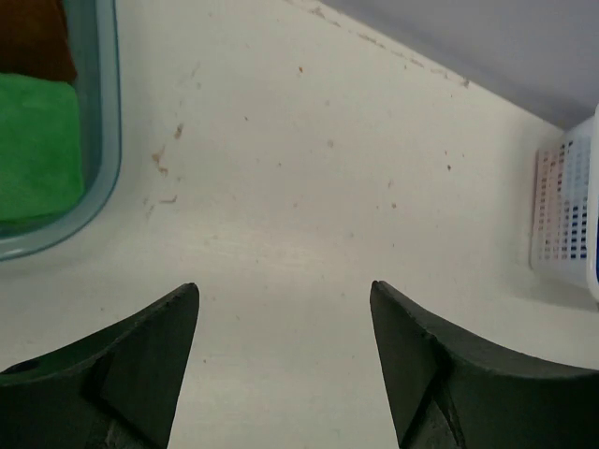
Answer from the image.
**Question:** Please report the distance between the fingertips and the green towel at pixel 40,145. [metres] Roughly is fine.
**Answer:** 0.21

